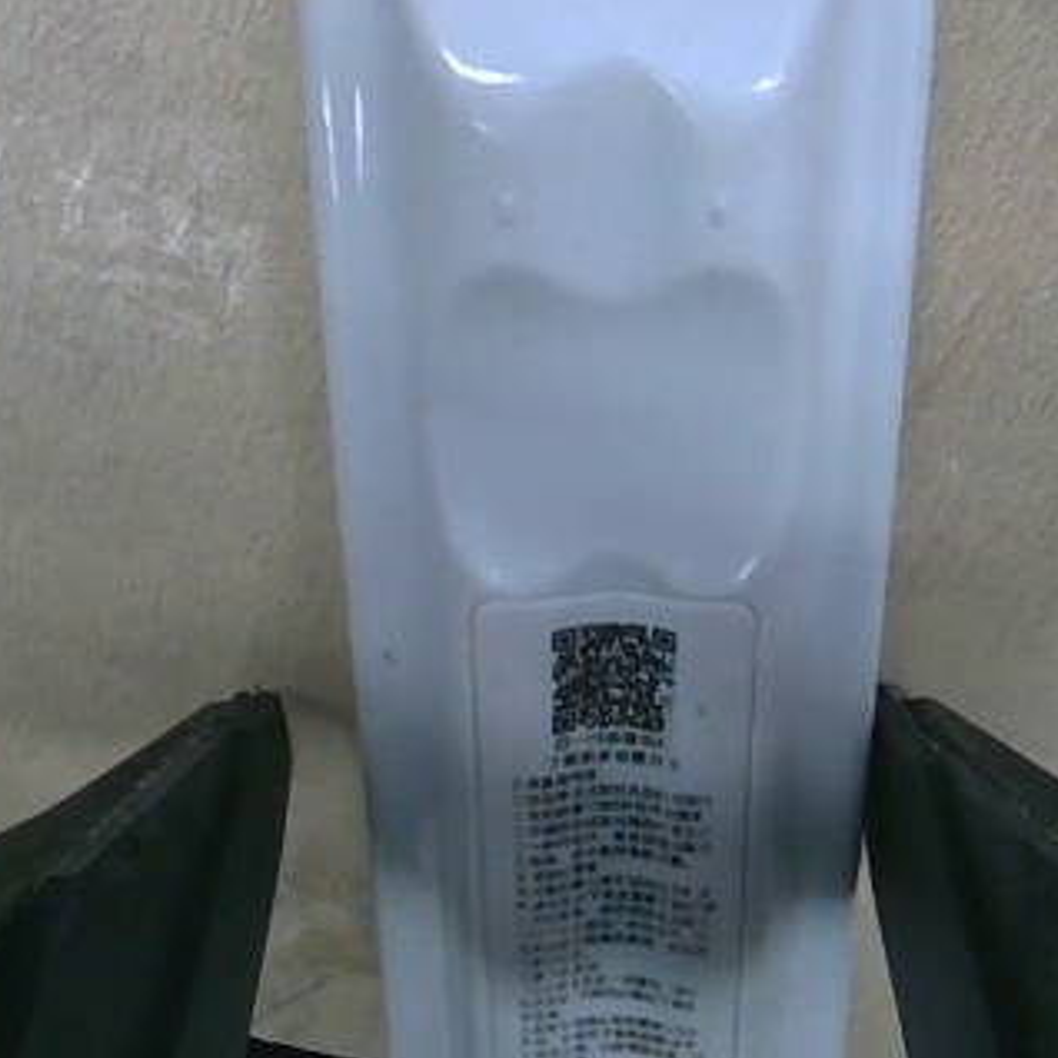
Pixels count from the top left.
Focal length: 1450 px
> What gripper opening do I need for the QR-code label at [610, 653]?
0.010m
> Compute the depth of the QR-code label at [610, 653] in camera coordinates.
0.125m
